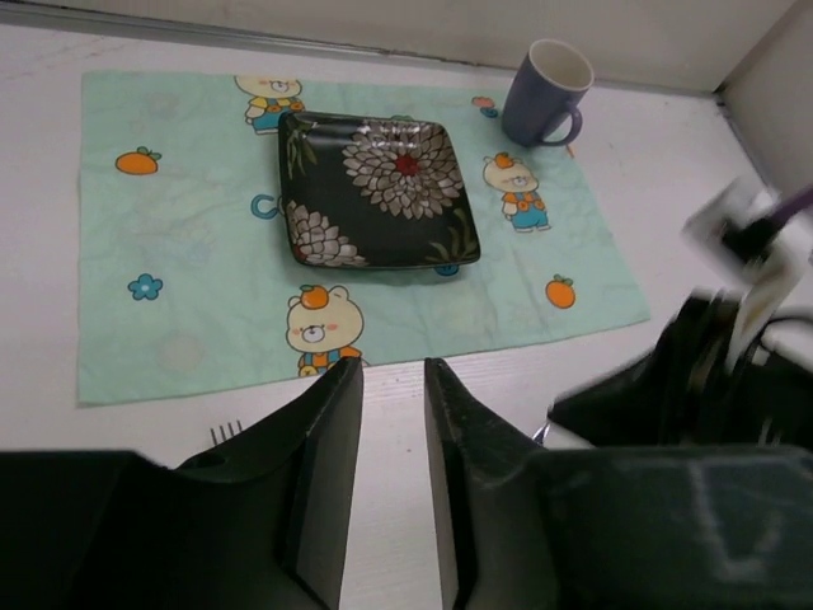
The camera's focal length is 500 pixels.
Query: Give the 3D coordinates of the printed bear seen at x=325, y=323 relative to the camera origin, in millimeters, with the axis convention x right, y down, z forward.
Result: [-77, 10, 452]
Query: Write the position of the cup relative to the camera as x, y, z, in millimeters, using the axes x right, y down, z forward.
Result: [172, -281, 589]
